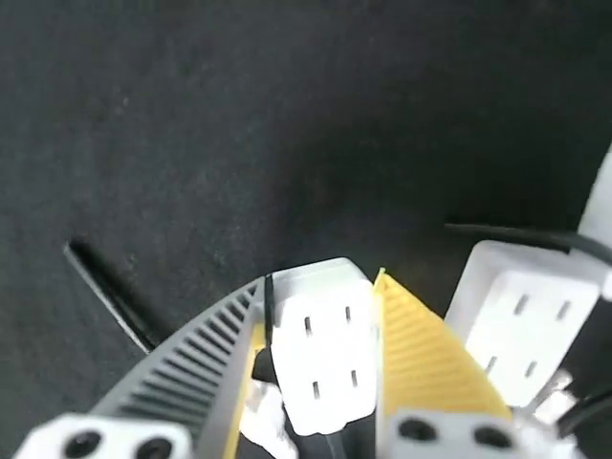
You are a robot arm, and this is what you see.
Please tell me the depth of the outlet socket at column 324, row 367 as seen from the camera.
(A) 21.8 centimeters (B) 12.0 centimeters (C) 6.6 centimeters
(B)
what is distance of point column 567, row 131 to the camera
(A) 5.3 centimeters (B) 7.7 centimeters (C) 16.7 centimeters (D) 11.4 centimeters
(D)
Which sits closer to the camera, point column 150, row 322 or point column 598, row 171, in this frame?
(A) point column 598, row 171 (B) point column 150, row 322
(A)
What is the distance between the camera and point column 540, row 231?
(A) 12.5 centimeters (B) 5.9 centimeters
(A)
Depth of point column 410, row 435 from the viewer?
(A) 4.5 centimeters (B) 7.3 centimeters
(B)
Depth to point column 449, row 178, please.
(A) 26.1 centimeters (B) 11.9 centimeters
(B)
